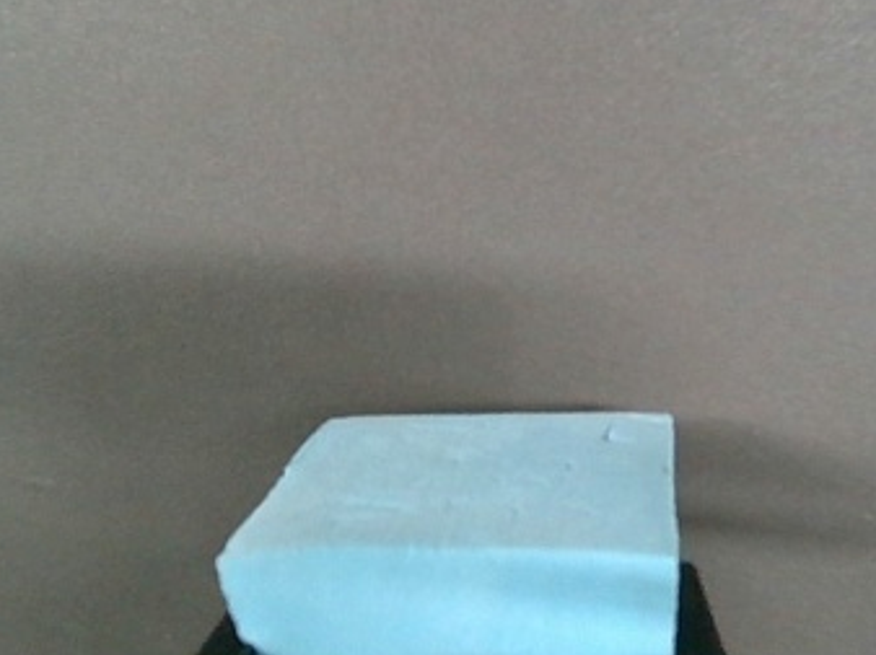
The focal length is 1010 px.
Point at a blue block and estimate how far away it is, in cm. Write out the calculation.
Position in the image: (452, 586)
Edges: (260, 652), (672, 652)
Size in the image = 672 - 260 = 412 px
Real size ≈ 5.2 cm
Depth = focal length · real size / size in the image = 1010 · 5.2 / 412 = 12.7 cm
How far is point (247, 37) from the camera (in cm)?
19.7
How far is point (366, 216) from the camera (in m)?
0.201
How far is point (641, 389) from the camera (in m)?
0.202
